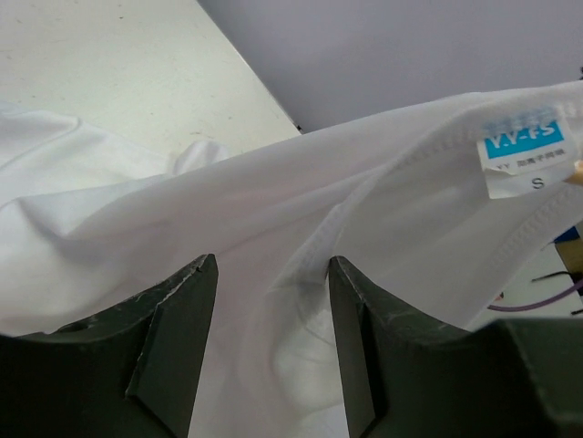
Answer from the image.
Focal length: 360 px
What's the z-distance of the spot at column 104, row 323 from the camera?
I'd say 7.8 cm.

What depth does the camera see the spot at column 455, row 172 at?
Looks like 14.7 cm.

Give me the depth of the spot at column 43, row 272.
The depth is 25.6 cm.

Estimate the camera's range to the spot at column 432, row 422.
The depth is 5.1 cm.

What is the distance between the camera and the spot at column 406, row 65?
The depth is 61.3 cm.

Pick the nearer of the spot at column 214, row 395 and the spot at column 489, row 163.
Closer: the spot at column 489, row 163

